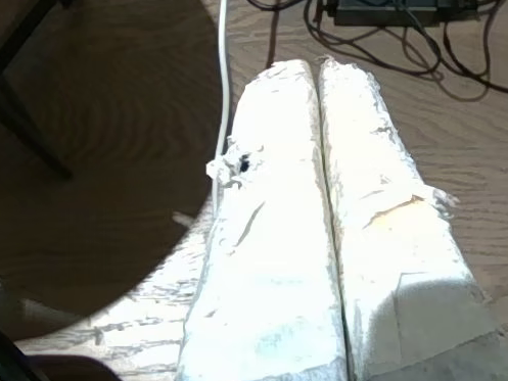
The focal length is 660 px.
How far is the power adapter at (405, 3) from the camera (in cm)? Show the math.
Actual size ≈ 15.8 cm
Edges: (326, 2), (462, 5)
Size in pixels = √((462 - 326)² + (5 - 2)²) = 136 px
Distance = focal length · actual size / size in pixels = 660 · 15.8 / 136 = 76.7 cm
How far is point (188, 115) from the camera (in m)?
0.783
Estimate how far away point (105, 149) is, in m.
0.779
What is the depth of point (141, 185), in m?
0.763
